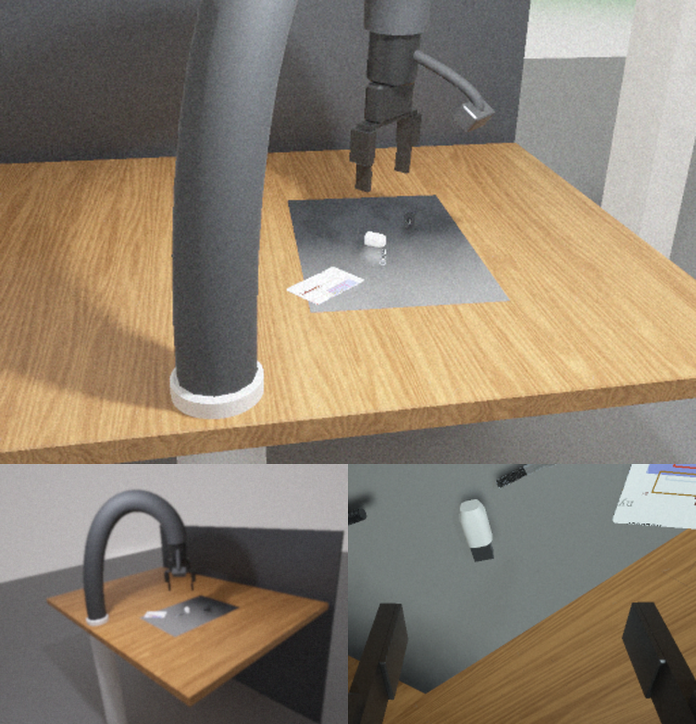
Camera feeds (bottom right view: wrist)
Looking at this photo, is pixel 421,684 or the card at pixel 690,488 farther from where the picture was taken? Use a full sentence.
Between pixel 421,684 and the card at pixel 690,488, the greater distance from the camera belongs to pixel 421,684.

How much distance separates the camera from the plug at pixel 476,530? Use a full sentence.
The depth of the plug at pixel 476,530 is 21.7 centimetres.

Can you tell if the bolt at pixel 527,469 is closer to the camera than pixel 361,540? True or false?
True

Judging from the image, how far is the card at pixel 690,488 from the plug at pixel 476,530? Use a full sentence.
A string stretched from the card at pixel 690,488 to the plug at pixel 476,530 would measure 13.6 centimetres.

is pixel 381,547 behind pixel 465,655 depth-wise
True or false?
False

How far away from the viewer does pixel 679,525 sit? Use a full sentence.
The camera is separated from pixel 679,525 by 24.9 centimetres.

